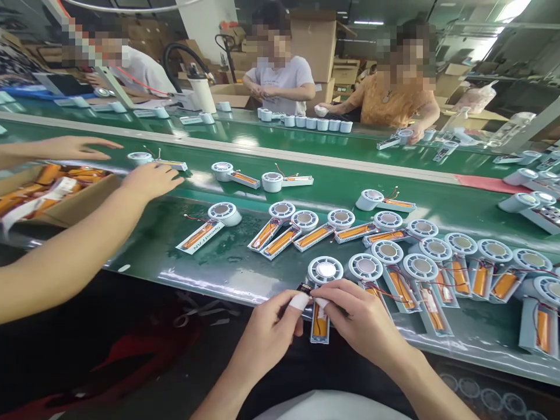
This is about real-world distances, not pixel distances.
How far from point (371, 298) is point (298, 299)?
9.7 cm

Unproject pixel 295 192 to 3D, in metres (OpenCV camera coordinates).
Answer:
(0.050, -0.074, 0.582)

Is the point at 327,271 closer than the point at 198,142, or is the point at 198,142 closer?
the point at 327,271

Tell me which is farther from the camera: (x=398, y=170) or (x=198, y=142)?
(x=198, y=142)

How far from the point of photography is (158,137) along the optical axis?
945 millimetres

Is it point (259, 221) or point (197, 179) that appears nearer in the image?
point (259, 221)

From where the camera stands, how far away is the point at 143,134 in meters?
0.960

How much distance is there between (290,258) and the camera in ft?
1.262

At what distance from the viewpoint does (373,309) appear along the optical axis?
0.202 m

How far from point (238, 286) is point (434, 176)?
752 mm

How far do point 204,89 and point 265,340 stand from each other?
140.1 cm

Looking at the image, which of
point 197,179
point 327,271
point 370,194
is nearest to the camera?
point 327,271

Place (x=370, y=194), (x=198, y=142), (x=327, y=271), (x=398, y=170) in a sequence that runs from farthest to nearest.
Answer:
1. (x=198, y=142)
2. (x=398, y=170)
3. (x=370, y=194)
4. (x=327, y=271)

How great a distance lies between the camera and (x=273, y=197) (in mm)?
584

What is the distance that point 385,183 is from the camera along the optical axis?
1.867 ft

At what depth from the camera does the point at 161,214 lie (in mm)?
524

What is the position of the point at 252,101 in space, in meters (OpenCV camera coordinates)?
(-0.197, -1.097, 1.455)

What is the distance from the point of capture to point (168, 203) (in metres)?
0.559

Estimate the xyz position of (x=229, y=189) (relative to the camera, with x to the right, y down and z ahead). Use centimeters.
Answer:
(-15.7, -9.0, 63.0)

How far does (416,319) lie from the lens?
0.919 feet

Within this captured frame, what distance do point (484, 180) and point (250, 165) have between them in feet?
2.796

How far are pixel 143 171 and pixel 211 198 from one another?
0.170 metres

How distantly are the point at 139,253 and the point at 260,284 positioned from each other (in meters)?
0.277
